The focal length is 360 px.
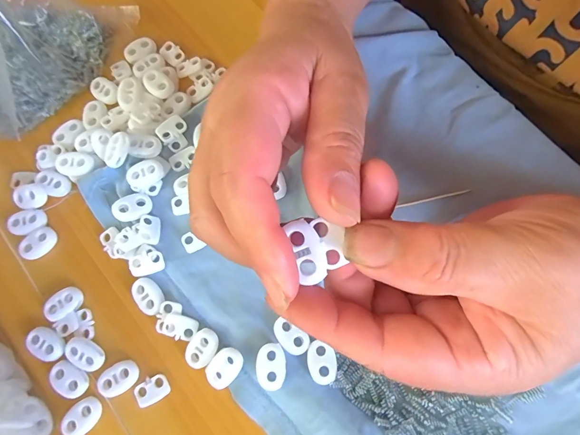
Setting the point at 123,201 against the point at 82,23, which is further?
the point at 82,23

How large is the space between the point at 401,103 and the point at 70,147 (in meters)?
0.216

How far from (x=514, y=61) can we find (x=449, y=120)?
0.235ft

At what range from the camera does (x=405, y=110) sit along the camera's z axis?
8.95 inches

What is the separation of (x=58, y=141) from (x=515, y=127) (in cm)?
29.1

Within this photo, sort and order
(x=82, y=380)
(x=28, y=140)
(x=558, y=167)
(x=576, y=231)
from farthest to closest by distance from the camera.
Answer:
(x=28, y=140) > (x=558, y=167) > (x=82, y=380) > (x=576, y=231)

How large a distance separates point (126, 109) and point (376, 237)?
0.188 metres

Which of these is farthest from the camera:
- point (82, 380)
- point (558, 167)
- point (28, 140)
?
point (28, 140)

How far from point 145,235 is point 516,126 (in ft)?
0.779

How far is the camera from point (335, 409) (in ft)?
0.593

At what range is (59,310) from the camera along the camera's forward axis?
20.3 centimetres

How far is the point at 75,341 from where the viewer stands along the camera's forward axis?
19.7 cm

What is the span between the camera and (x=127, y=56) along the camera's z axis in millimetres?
243

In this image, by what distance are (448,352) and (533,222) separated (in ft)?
0.165

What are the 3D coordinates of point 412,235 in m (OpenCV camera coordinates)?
(0.040, 0.006, 0.114)

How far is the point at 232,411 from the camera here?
0.194m

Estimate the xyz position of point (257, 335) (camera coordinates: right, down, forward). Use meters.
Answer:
(-0.018, 0.064, 0.193)

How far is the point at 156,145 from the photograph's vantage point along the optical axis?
0.218 metres

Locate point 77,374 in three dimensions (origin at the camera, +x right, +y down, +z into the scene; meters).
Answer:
(-0.116, 0.086, 0.195)

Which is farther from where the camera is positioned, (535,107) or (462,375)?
(535,107)

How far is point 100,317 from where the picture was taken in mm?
205

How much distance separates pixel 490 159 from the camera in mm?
218

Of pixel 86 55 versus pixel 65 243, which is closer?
pixel 65 243
